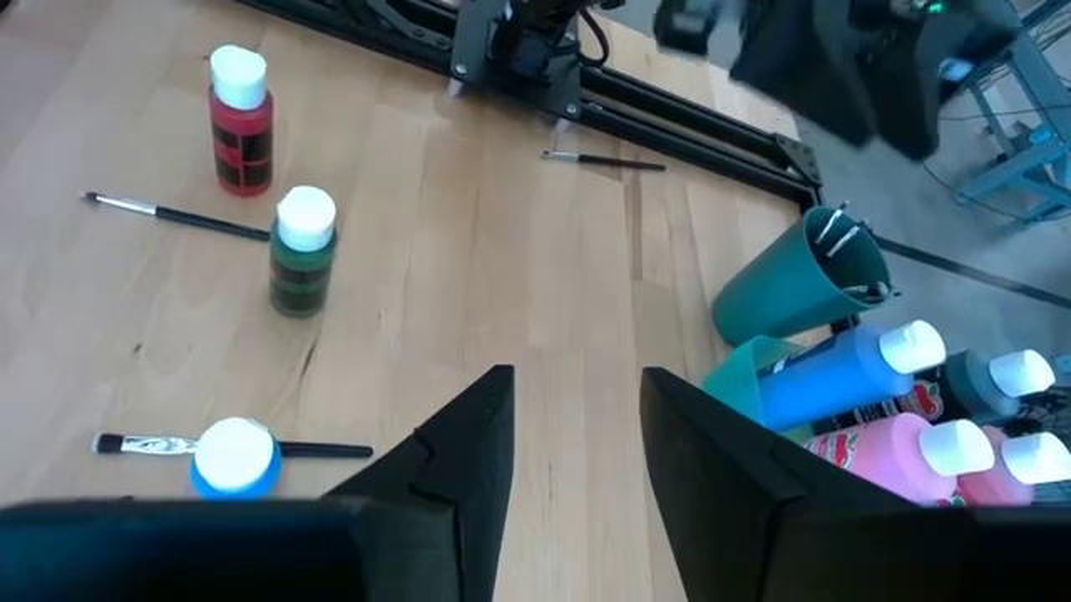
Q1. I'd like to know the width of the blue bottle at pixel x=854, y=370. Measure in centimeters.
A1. 4.7 centimeters.

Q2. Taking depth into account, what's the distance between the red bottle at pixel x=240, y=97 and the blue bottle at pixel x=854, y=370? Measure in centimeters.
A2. 39.3 centimeters.

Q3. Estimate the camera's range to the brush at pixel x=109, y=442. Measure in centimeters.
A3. 27.1 centimeters.

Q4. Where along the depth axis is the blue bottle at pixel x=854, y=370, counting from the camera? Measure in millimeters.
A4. 335 millimeters.

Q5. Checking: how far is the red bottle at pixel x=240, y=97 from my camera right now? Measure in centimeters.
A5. 29.5 centimeters.

